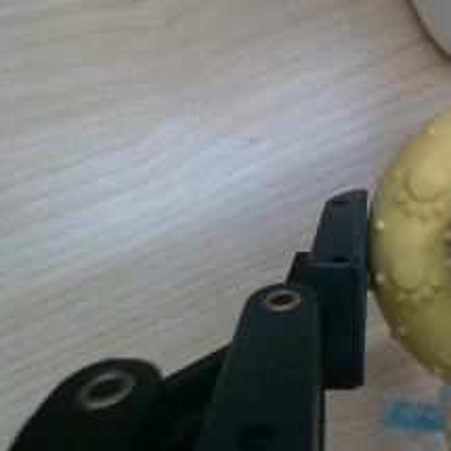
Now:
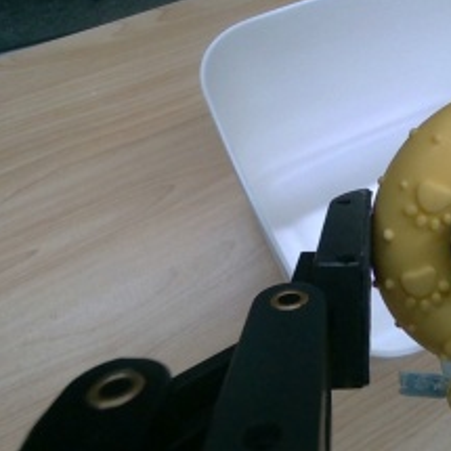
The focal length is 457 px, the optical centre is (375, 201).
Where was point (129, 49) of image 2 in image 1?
out of view
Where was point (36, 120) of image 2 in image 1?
out of view
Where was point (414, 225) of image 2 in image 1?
moved
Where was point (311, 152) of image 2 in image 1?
out of view
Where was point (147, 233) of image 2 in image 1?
out of view
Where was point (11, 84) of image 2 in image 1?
out of view
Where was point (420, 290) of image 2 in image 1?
moved
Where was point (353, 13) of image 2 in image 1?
out of view
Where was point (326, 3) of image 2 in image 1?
out of view
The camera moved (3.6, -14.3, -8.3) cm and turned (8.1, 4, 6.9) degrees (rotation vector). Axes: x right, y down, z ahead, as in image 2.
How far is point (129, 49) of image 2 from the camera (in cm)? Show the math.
In image 1: out of view, so can't triangulate
Depth by eye ≈ 38.6 cm
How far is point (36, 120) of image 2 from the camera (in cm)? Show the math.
In image 1: out of view, so can't triangulate
Depth by eye ≈ 34.9 cm
